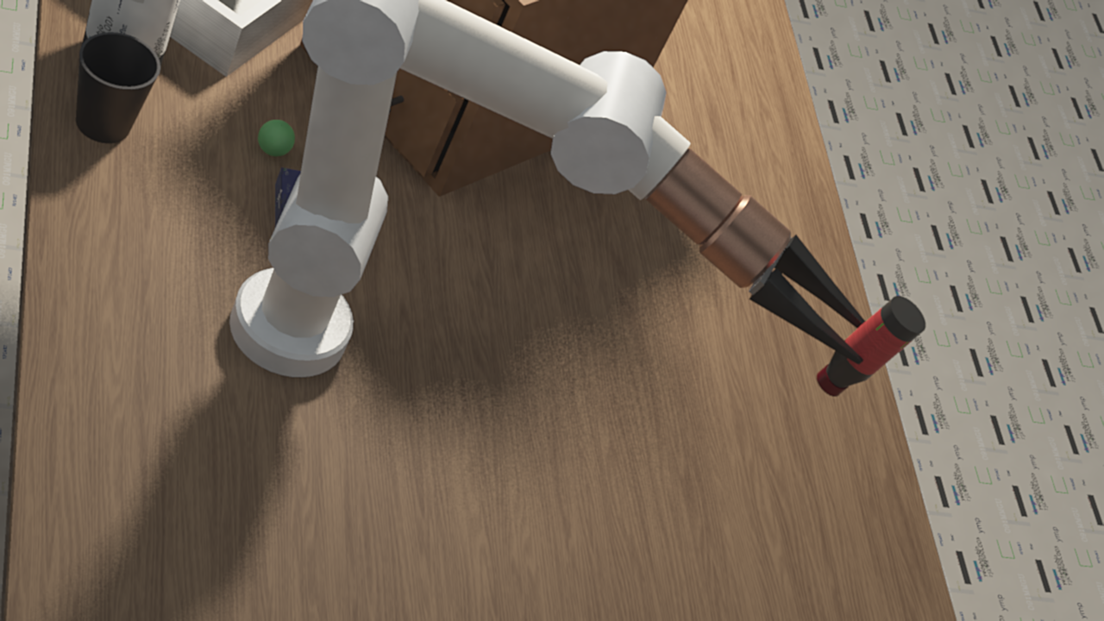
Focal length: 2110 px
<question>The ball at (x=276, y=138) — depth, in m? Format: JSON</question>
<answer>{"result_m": 2.28}</answer>
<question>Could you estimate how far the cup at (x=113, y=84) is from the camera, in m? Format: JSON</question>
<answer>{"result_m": 2.16}</answer>
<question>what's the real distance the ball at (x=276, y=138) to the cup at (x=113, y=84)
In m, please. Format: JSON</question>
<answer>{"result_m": 0.20}</answer>
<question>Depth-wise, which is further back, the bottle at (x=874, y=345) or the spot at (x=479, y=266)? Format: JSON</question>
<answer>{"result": "spot at (x=479, y=266)"}</answer>
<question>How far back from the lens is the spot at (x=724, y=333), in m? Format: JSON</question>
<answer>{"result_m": 2.37}</answer>
